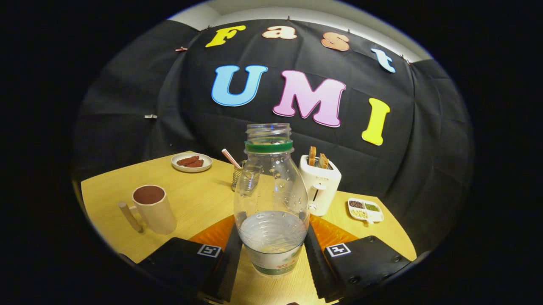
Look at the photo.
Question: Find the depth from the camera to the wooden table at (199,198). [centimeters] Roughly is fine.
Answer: About 35cm.

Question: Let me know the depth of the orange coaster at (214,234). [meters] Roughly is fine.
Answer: About 0.09m.

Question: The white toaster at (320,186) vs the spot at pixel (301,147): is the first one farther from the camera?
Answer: No.

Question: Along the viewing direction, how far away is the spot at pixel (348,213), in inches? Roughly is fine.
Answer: About 16in.

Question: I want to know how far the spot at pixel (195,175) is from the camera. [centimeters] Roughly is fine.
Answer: About 48cm.

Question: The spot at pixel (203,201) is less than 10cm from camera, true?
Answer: No.

